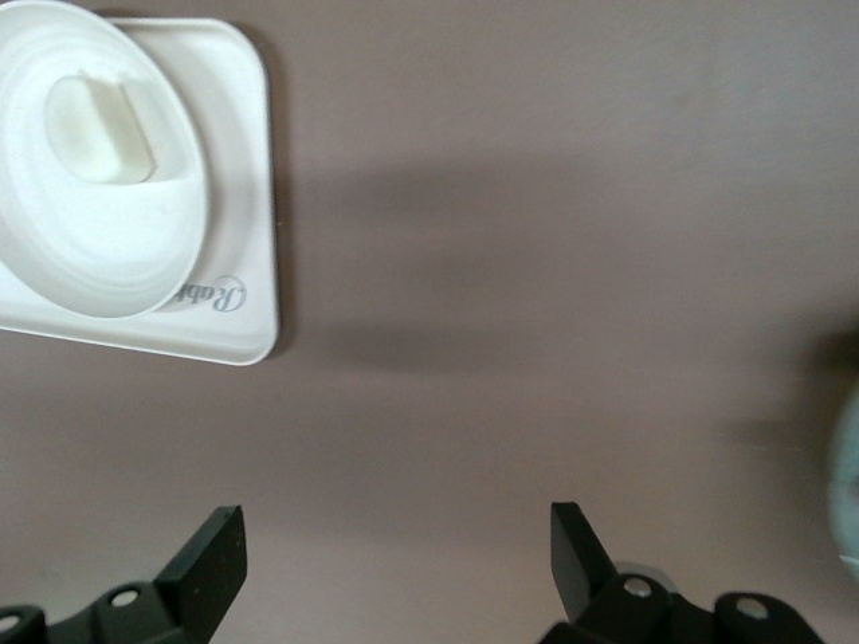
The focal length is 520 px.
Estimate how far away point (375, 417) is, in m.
0.372
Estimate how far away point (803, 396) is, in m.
0.299
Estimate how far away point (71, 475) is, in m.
0.463
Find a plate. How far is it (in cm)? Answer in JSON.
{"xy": [120, 256], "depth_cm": 37.2}
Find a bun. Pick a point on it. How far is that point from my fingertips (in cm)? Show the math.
Where the fingertips would meet: at (398, 513), depth ≈ 16.4 cm
Bun: at (97, 129), depth ≈ 30.8 cm
Ahead = object depth − fingertip depth = 30.8 − 16.4 = 14.4 cm
Right of the fingertips ≈ -19.0 cm
Down from the fingertips ≈ -17.6 cm
Straight-line distance = √(ahead² + right² + down²) = √(14.4² + (-19.0)² + (-17.6)²) = 29.6 cm
